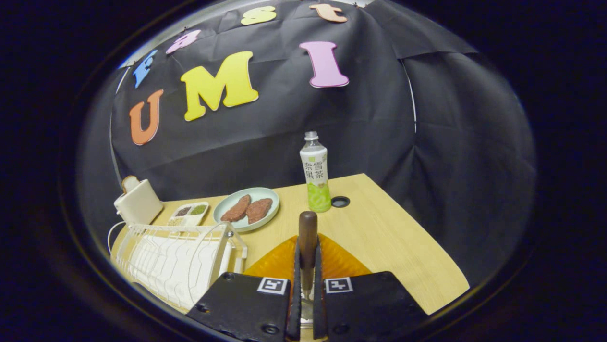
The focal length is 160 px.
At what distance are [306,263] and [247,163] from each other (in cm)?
56.5

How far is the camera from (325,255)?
10.1 centimetres

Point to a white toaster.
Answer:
[139, 202]

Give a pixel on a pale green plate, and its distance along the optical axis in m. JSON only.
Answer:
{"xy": [266, 193], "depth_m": 0.488}

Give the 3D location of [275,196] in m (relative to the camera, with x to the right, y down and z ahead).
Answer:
(-0.083, 0.085, 0.452)

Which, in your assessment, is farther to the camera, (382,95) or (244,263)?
(382,95)

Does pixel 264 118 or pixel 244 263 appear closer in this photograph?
pixel 244 263

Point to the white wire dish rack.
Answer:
[180,260]

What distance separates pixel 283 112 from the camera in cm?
55.2

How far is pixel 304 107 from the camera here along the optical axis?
0.553 m

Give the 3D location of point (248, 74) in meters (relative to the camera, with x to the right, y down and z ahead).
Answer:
(-0.223, -0.445, 0.474)

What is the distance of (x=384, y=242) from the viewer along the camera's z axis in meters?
0.243

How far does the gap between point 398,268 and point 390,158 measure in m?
0.597

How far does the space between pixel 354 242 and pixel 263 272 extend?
0.246 metres

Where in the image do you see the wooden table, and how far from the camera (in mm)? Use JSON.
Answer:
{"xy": [395, 244], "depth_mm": 230}

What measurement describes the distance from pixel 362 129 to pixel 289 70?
414 mm

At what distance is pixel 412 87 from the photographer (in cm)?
50.1

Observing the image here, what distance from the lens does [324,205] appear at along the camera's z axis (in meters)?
0.366

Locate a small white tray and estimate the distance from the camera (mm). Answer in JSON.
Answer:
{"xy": [188, 213], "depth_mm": 426}

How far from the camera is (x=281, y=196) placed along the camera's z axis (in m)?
0.498

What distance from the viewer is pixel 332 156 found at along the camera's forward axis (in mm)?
635

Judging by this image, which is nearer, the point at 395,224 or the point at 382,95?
the point at 395,224

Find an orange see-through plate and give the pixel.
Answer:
(341,262)
